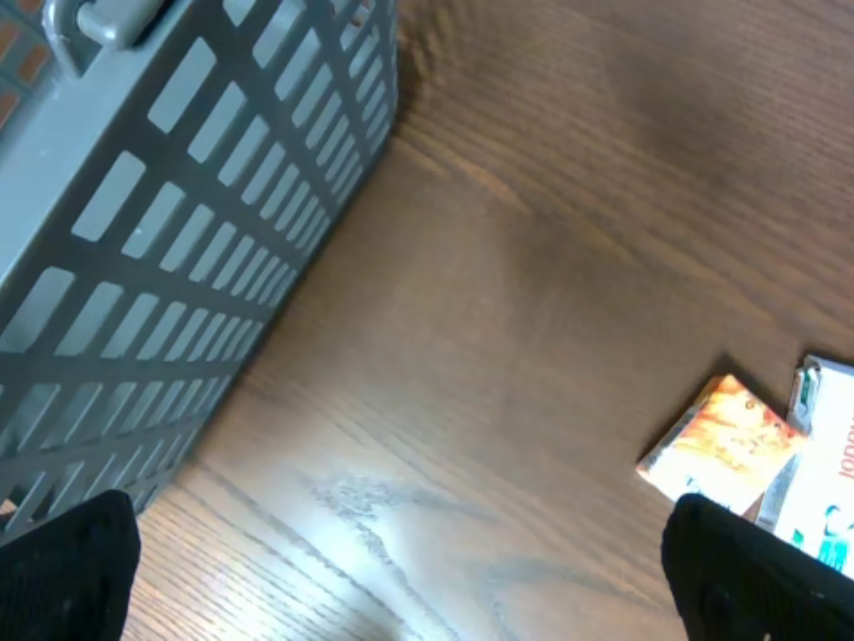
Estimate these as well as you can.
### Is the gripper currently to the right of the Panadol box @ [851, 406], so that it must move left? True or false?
false

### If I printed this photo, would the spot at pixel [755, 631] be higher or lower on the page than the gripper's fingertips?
lower

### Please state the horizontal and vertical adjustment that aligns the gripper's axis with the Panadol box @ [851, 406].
26.0 centimeters right; 11.5 centimeters down

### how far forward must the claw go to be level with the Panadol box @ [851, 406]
20.1 centimeters

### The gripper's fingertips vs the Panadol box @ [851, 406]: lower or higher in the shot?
lower

